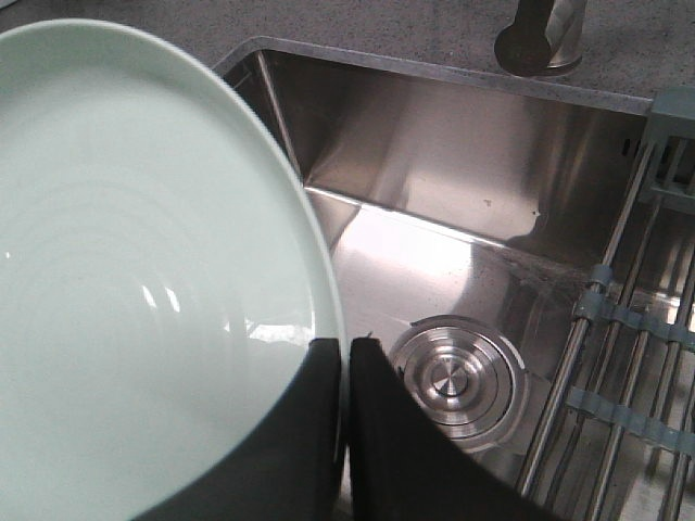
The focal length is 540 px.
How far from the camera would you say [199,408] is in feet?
0.489

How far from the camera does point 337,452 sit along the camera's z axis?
0.310 ft

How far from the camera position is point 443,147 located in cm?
52.3

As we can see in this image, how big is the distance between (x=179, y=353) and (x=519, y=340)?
0.432 meters

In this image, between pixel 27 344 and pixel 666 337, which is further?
pixel 666 337

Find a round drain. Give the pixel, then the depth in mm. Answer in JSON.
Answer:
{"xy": [456, 376], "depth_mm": 509}

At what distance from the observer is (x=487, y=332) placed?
53.0cm

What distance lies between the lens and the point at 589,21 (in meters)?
0.464

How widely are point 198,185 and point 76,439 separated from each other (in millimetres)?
80

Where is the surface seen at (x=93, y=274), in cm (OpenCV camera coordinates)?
(-7.6, 1.0, 16.3)

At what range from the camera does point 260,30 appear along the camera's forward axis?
56.7 centimetres

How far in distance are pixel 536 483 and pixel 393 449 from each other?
0.741 ft

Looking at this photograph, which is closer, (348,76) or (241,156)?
(241,156)

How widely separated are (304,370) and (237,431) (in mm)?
59

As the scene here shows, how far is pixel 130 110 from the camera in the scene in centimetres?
17.2

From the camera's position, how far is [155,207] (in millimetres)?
165

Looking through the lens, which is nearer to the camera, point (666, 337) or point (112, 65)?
point (112, 65)

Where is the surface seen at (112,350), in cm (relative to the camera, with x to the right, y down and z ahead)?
(-6.8, 3.2, 15.7)
